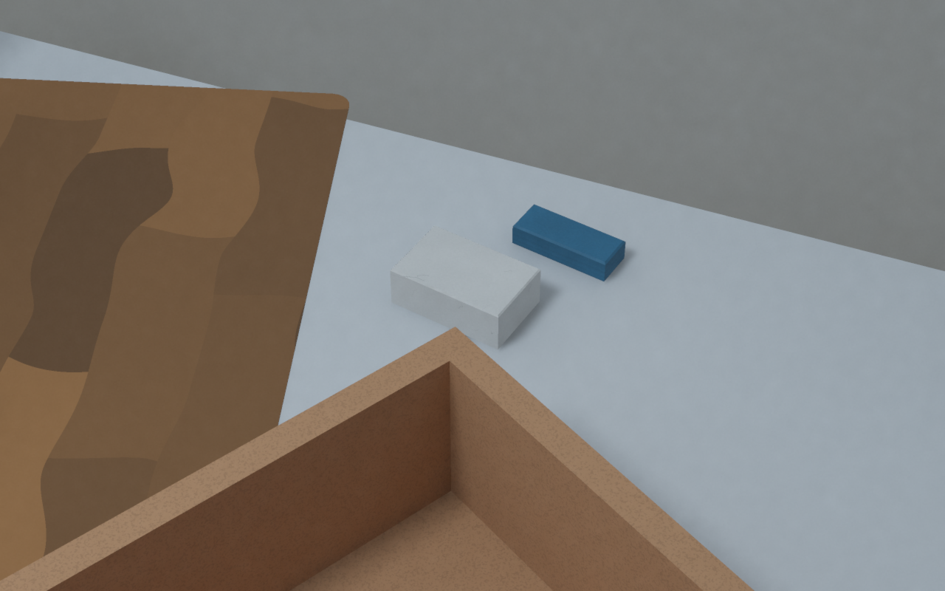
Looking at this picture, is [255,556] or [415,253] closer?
[255,556]

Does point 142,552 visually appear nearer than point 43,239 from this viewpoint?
Yes

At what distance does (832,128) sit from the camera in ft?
3.10

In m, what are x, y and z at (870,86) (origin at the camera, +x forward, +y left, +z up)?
(0.917, -0.234, 0.123)

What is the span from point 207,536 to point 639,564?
5.65 inches

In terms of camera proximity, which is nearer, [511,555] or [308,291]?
[511,555]

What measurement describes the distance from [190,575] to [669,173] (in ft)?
1.86

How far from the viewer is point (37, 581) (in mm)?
484

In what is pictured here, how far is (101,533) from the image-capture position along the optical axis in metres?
0.50

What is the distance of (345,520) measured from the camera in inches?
22.33

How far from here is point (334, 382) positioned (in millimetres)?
650

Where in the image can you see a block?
(568, 242)

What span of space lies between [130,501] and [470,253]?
18.1cm

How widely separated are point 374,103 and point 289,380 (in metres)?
0.46

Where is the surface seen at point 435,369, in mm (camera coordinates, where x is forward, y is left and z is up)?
(551, 13, -26)

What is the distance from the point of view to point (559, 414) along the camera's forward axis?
63.7cm

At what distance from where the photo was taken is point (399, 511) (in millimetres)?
588

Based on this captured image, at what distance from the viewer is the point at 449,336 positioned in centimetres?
56.3
